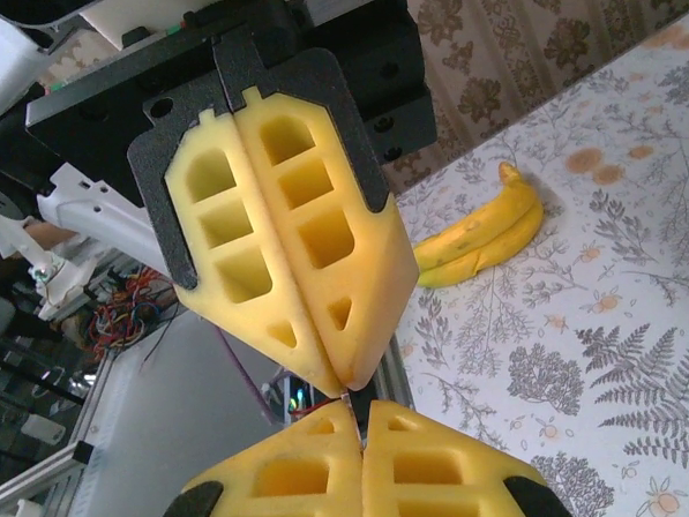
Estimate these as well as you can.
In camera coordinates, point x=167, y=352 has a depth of 78 centimeters.
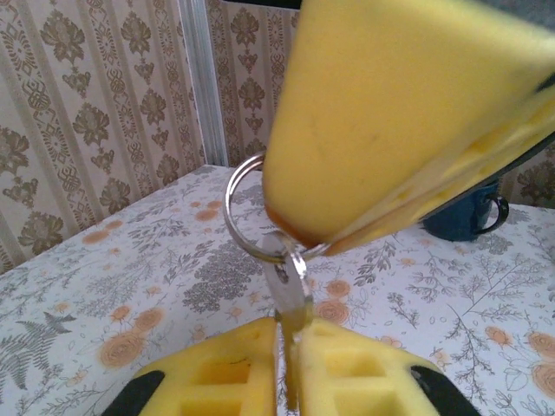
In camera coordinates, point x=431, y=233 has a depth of 49 centimeters.
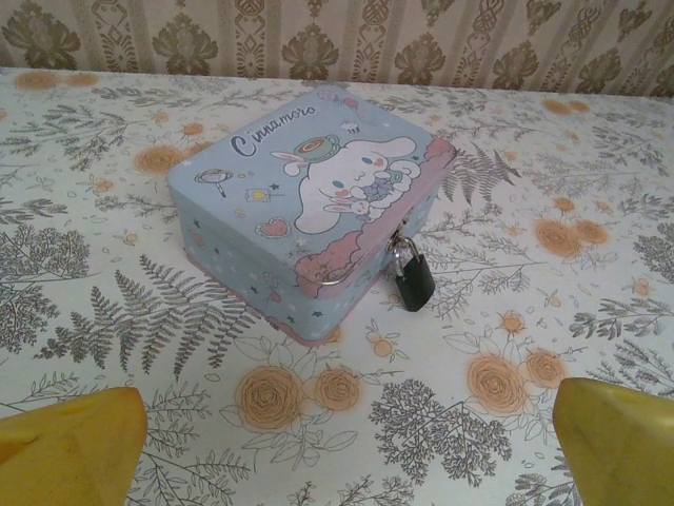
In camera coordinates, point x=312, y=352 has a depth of 27 centimeters.
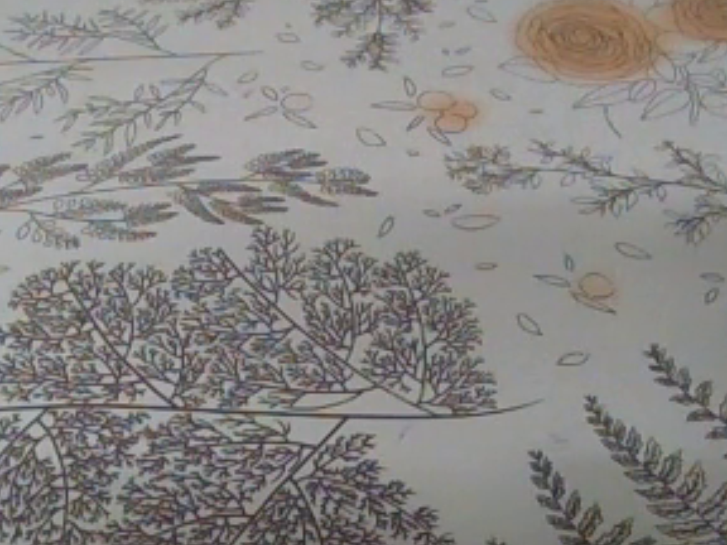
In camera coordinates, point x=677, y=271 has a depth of 23 centimeters.
